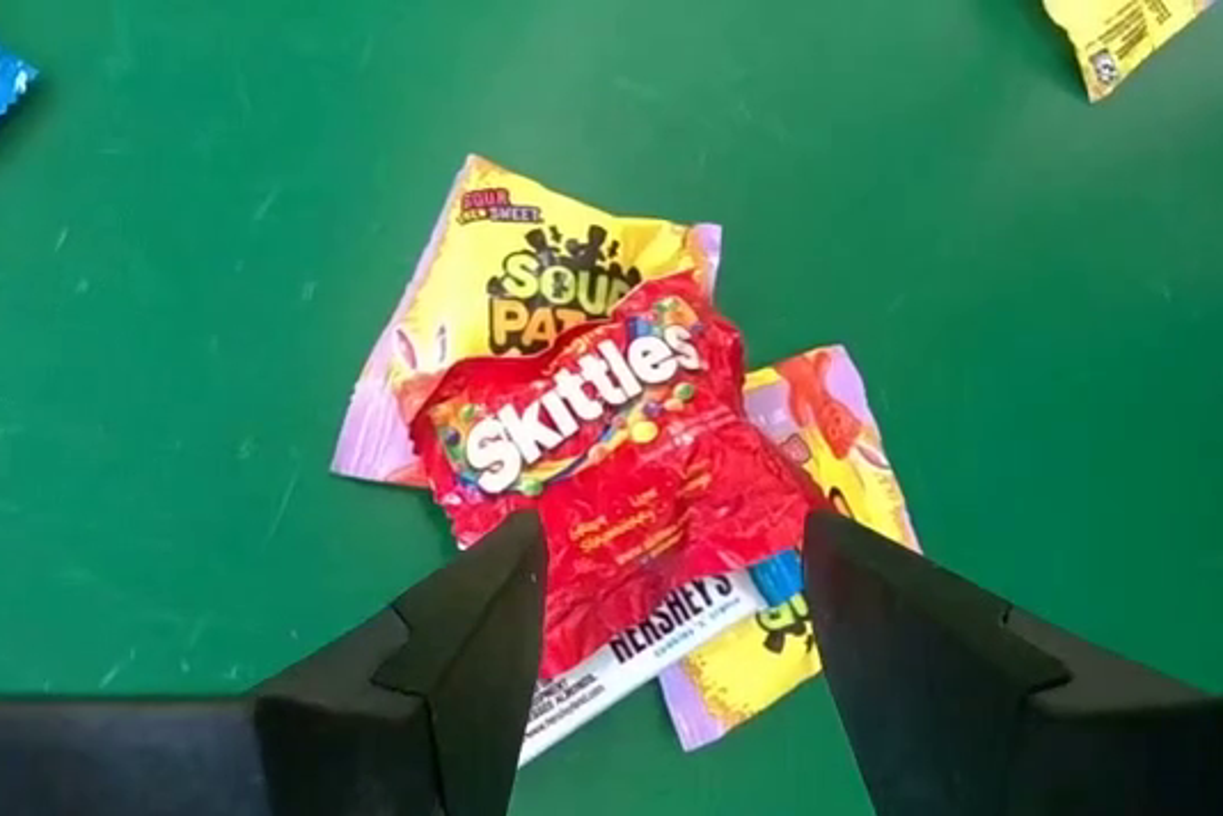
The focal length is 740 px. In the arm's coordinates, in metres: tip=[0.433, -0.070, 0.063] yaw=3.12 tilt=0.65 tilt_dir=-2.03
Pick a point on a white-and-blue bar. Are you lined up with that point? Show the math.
White-and-blue bar: at (646, 642)
Where the gripper would land if lowered vertically: (597, 561)
Error right in the picture ~ 0.014 m
Error up in the picture ~ -0.018 m
Picture right, in the arm's axes = (cos(yaw), sin(yaw)) = (cos(3.12), sin(3.12)) = (-1.000, 0.022)
Picture up, in the arm's axes = (-sin(yaw), cos(yaw)) = (-0.022, -1.000)
Move = error right * picture right + error up * picture up = 0.014 * (-1.000, 0.022) + (-0.018) * (-0.022, -1.000) = (-0.014, 0.018) m
Target = tip + move = (0.433, -0.070) + (-0.014, 0.018) = (0.419, -0.052) m
Length of the move = sqrt((-0.014)**2 + 0.018**2) = 0.023 m
Lined up (within 0.02 m)? 0.023 >= 0.02, so no
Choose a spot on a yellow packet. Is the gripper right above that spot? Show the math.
Yellow packet: at (532, 264)
Where the gripper would land if lowered vertically: (597, 561)
Error right in the picture ~ -0.014 m
Error up in the picture ~ 0.067 m
Picture right, in the arm's axes = (cos(yaw), sin(yaw)) = (cos(3.12), sin(3.12)) = (-1.000, 0.022)
Picture up, in the arm's axes = (-sin(yaw), cos(yaw)) = (-0.022, -1.000)
Move = error right * picture right + error up * picture up = -0.014 * (-1.000, 0.022) + 0.067 * (-0.022, -1.000) = (0.013, -0.067) m
Target = tip + move = (0.433, -0.070) + (0.013, -0.067) = (0.446, -0.137) m
Length of the move = sqrt(0.013**2 + (-0.067)**2) = 0.068 m
Lined up (within 0.02 m)? 0.068 >= 0.02, so no
